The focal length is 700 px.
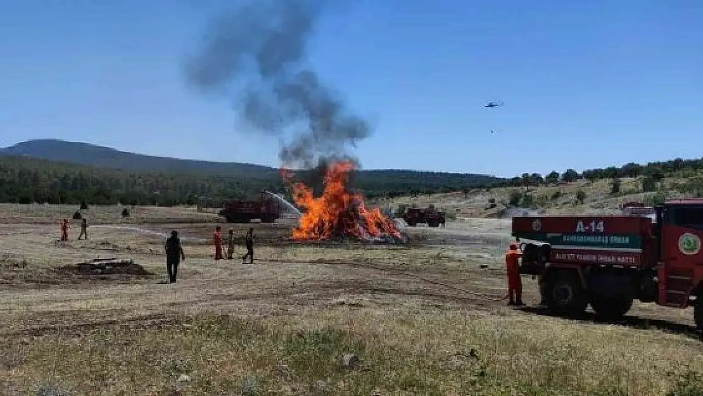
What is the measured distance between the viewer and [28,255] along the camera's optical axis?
27.3 metres

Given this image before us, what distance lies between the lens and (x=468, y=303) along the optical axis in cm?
1845

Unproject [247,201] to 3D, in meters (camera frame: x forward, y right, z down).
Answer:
(67.50, -9.98, 0.37)

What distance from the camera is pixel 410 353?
10914 millimetres

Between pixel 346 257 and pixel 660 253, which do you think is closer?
pixel 660 253

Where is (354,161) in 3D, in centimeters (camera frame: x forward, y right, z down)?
(4872, 20, -251)

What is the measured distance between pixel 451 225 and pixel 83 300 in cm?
5589

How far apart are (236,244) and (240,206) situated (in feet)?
86.8

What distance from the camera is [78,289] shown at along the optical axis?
19.9 meters

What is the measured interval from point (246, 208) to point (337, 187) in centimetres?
2158

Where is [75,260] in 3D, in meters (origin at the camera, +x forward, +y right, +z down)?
(26.86, -10.58, 2.38)

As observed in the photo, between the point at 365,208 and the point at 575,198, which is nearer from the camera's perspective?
the point at 365,208

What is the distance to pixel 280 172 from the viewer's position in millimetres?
50906

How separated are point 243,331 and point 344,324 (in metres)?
2.14

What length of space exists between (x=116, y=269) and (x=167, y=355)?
1382 cm

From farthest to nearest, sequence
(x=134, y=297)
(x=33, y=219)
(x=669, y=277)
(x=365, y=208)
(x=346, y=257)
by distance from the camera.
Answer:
1. (x=33, y=219)
2. (x=365, y=208)
3. (x=346, y=257)
4. (x=134, y=297)
5. (x=669, y=277)

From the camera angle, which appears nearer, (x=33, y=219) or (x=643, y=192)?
(x=33, y=219)

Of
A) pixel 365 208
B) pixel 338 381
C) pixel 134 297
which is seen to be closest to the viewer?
pixel 338 381

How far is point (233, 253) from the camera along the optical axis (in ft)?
110

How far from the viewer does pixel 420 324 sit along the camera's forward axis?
45.7ft

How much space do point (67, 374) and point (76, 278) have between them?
13.5 meters

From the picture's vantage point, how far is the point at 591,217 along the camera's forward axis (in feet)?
55.9

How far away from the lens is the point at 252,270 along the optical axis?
25406 millimetres
